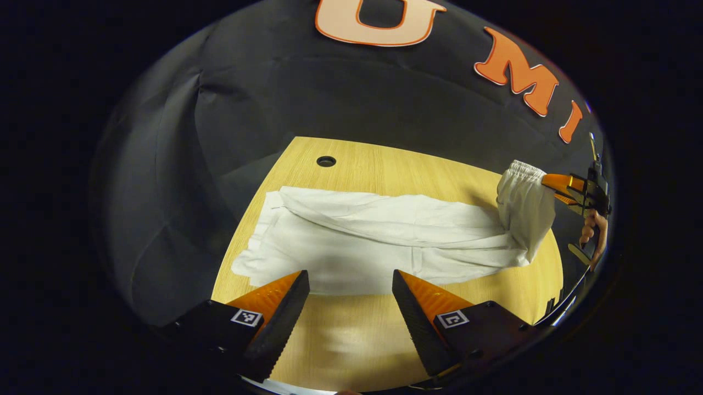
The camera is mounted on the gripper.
Query: How far do you reckon the spot at (314, 119) is from the spot at (330, 241)? I need it in cm.
Result: About 43.0 cm.
Query: Estimate the real-world distance between the spot at (300, 214) and the spot at (423, 102). I need it in cm.
Result: About 47.9 cm.
Query: Say the depth of the spot at (314, 119). I need it in cm.
Result: About 50.2 cm.
Query: ok so the spot at (309, 195) and the spot at (300, 214), which one is further away from the camera in this shot
Result: The spot at (309, 195).
Query: Given the spot at (330, 241) and the spot at (284, 178), return the one closer to the camera.
Result: The spot at (330, 241).
Query: What's the depth of the spot at (399, 88) in this frame? I need it in cm.
Result: About 37.5 cm.
Query: Determine the distance from the spot at (309, 195) to the spot at (284, 178). I need it in cm.
Result: About 10.5 cm.
Query: What is the distance between the camera and the spot at (423, 102)? I need it in cm.
Result: About 40.6 cm.
